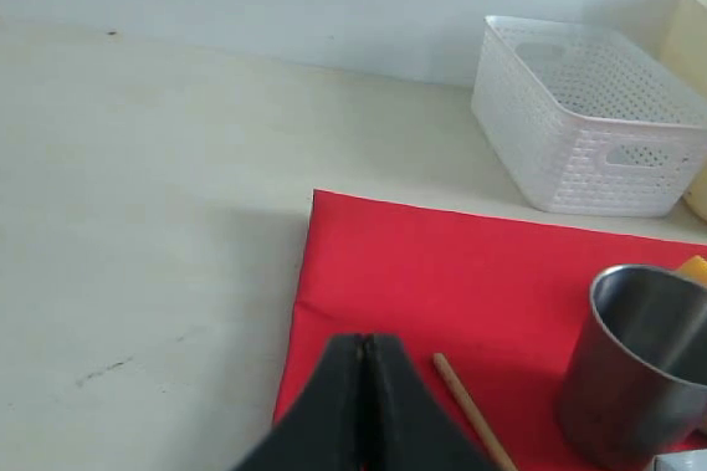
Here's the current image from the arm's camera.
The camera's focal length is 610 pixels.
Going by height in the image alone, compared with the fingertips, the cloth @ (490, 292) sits higher.
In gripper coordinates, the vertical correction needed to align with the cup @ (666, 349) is 10.5 centimetres down.
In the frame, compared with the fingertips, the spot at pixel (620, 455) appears lower.
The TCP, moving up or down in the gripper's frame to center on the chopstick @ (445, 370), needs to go 12.4 centimetres down.
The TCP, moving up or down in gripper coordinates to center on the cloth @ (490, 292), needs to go 11.0 centimetres down.
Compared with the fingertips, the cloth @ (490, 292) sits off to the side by 8.0 centimetres right.
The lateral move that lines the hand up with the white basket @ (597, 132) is 16.7 centimetres right.
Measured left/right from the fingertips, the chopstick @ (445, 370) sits 4.4 centimetres right.
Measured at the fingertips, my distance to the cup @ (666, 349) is 25.6 centimetres.
